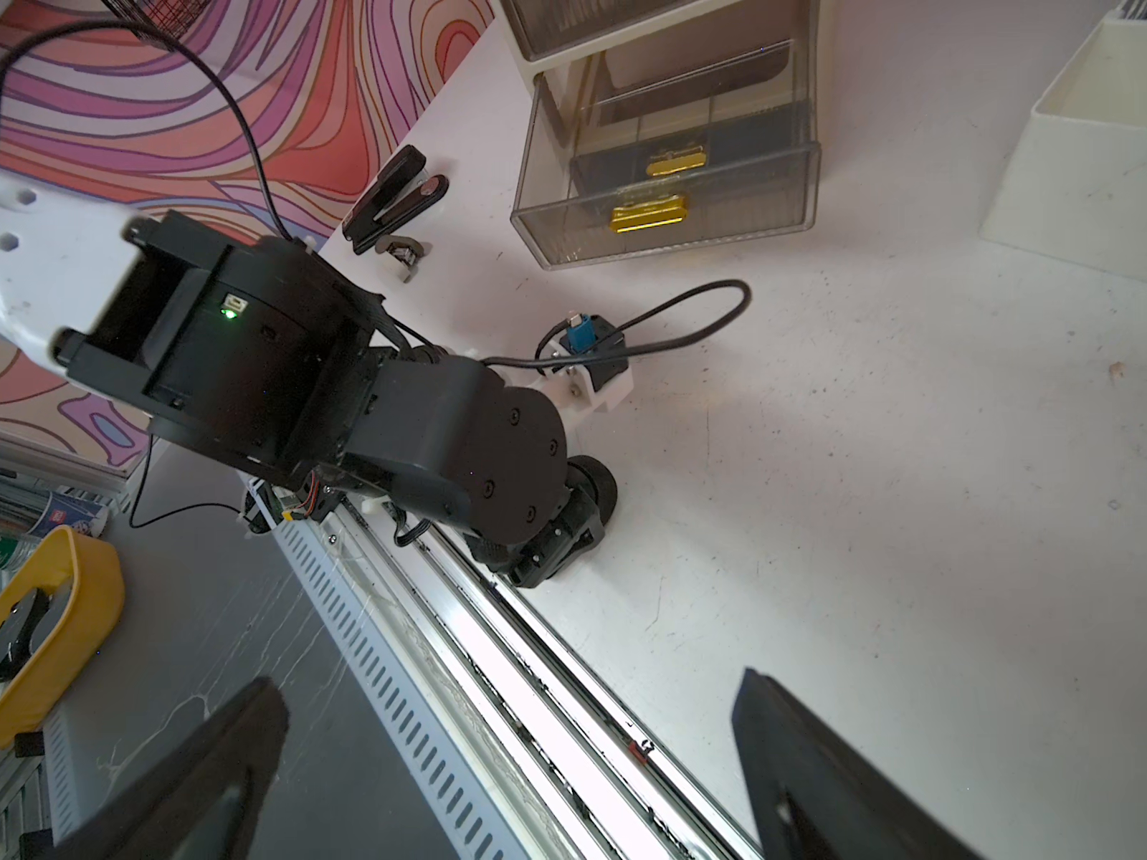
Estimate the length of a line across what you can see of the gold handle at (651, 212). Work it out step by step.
True size ≈ 5.0 cm
Endpoints: (610, 221), (686, 206)
Apparent size = sqrt((686 - 610)^2 + (221 - 206)^2) = 77 px
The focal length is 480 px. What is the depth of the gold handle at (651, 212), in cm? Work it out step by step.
Distance = focal length * true size / apparent size = 480 * 5.0 / 77 = 31.2 cm
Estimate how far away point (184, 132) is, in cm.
60.6
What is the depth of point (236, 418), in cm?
17.9
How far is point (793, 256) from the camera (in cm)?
39.1
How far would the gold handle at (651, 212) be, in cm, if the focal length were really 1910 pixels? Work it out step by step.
Distance = focal length * true size / apparent size = 1910 * 5.0 / 77 = 124.0 cm
